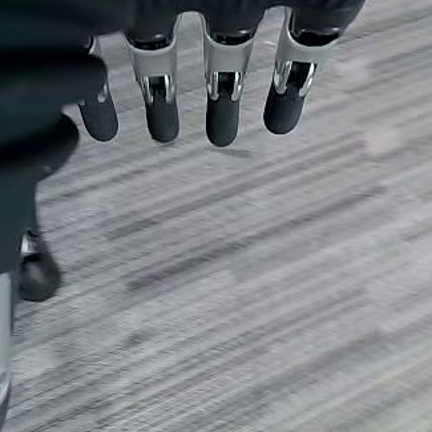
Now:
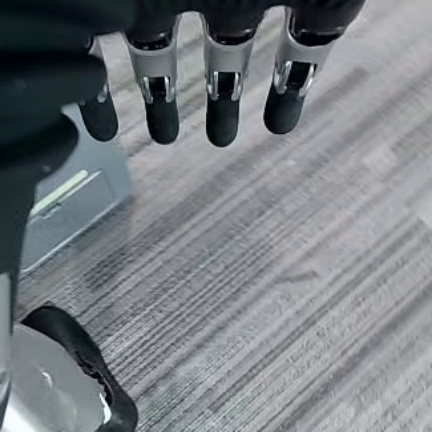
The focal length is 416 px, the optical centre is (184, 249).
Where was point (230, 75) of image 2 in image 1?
on the gripper
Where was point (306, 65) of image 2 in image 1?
on the gripper
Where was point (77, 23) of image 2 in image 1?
on the gripper
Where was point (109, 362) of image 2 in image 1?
hidden
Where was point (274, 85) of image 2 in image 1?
on the gripper
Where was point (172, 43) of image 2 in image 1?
on the gripper
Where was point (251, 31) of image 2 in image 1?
on the gripper
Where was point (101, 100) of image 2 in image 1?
on the gripper
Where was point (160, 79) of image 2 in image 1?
on the gripper
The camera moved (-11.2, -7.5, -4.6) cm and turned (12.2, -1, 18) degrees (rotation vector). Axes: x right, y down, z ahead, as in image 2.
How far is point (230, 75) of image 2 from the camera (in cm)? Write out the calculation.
In image 1: it moves with the camera, so can't triangulate
Estimated depth ≈ 15.4 cm
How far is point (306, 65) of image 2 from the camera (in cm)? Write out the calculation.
In image 1: it moves with the camera, so can't triangulate
Estimated depth ≈ 13.6 cm
